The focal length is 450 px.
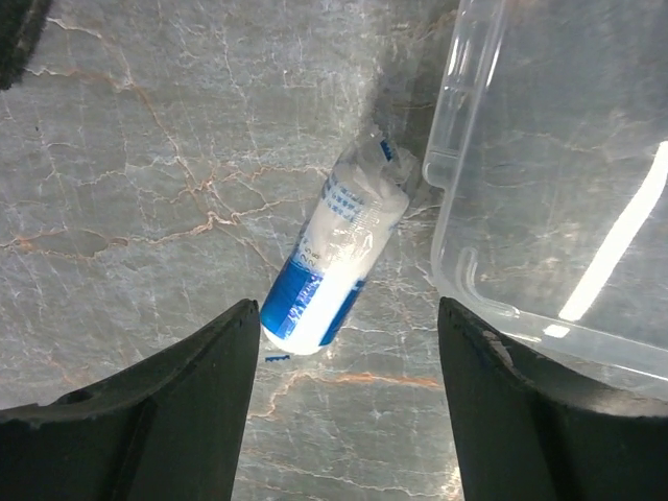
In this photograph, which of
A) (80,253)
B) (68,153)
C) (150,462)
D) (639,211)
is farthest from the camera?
(80,253)

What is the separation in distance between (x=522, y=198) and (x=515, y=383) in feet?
0.349

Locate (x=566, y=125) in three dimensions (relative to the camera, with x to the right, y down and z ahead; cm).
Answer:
(8.1, -4.3, 15.2)

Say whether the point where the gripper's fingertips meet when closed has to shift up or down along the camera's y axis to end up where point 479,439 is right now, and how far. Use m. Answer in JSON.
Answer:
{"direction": "down", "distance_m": 0.023}

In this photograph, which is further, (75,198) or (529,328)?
(75,198)

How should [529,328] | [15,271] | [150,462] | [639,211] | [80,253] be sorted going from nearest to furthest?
[150,462] < [639,211] < [529,328] < [80,253] < [15,271]

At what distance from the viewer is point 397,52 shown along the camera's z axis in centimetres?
15.8

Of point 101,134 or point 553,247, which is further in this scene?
point 101,134

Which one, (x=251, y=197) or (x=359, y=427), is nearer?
(x=251, y=197)

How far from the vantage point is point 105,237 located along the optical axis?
0.773ft

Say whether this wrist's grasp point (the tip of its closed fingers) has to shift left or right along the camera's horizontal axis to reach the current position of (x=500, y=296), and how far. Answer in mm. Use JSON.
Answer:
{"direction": "right", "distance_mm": 66}

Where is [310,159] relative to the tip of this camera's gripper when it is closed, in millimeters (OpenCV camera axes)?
(-14, -56, 35)

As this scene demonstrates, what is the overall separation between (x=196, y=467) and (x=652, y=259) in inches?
6.66

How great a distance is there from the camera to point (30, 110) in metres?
0.213

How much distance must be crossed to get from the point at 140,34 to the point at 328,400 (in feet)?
0.631

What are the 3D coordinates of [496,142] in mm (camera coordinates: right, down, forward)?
(59, -39, 161)

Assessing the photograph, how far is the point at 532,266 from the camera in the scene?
0.178m

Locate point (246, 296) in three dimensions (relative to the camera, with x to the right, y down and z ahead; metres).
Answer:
(-0.043, 0.023, 0.227)

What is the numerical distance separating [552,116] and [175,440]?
14.9 cm

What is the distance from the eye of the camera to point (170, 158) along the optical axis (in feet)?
0.667

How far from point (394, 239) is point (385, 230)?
0.026 m

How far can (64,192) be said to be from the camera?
230 millimetres

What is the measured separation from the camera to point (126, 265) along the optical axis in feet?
0.789

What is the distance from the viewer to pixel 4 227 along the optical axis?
253 millimetres

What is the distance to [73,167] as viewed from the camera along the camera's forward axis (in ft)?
0.726

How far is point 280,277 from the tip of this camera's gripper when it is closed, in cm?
4.5

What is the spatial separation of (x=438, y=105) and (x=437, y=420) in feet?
0.509
